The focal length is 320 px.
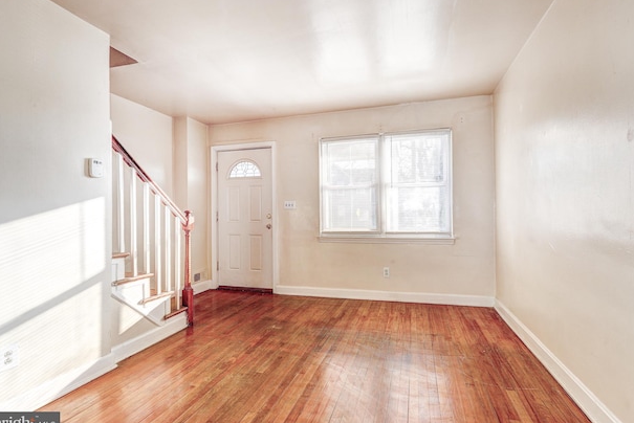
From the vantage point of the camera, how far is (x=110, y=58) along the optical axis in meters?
2.80

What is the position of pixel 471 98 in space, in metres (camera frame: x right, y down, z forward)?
(1.85, -1.35, 3.79)

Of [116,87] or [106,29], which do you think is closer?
[106,29]

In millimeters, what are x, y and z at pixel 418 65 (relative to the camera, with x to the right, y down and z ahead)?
(939, -1348, 2927)

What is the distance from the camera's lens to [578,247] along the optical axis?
1.85 metres

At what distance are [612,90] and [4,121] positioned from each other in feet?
10.4

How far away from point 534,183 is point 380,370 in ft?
6.12

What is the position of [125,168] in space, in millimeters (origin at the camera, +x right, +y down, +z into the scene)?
(-2276, -516, 3833)

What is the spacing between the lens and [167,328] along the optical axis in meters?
2.98

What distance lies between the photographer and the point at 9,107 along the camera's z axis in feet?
6.00

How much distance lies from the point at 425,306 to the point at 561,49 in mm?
2858

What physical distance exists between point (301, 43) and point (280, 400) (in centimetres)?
257

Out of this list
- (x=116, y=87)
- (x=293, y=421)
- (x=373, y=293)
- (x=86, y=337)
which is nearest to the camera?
(x=293, y=421)

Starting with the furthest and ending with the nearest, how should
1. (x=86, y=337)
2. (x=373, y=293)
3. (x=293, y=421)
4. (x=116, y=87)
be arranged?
(x=373, y=293)
(x=116, y=87)
(x=86, y=337)
(x=293, y=421)

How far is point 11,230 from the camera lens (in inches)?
71.7

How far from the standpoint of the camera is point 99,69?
234cm

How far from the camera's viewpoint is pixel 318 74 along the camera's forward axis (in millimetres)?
3114

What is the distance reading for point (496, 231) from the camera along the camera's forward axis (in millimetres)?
3674

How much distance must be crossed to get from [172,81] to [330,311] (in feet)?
9.84

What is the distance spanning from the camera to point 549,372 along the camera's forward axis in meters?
2.20

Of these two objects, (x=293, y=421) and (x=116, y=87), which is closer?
(x=293, y=421)

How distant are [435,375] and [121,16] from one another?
329cm

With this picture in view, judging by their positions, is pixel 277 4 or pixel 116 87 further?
pixel 116 87
